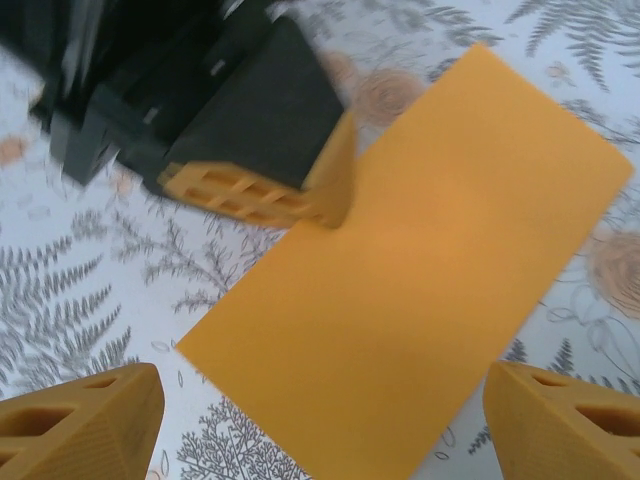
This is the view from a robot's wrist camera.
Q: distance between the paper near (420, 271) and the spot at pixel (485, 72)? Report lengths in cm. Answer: 10.2 centimeters
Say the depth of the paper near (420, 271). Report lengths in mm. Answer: 159 millimeters
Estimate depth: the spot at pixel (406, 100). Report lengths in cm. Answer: 21.7 centimeters
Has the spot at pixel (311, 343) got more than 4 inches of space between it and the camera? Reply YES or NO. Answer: YES
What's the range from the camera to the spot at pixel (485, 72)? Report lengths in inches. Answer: 7.3 inches
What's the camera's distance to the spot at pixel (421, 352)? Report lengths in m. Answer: 0.154 meters
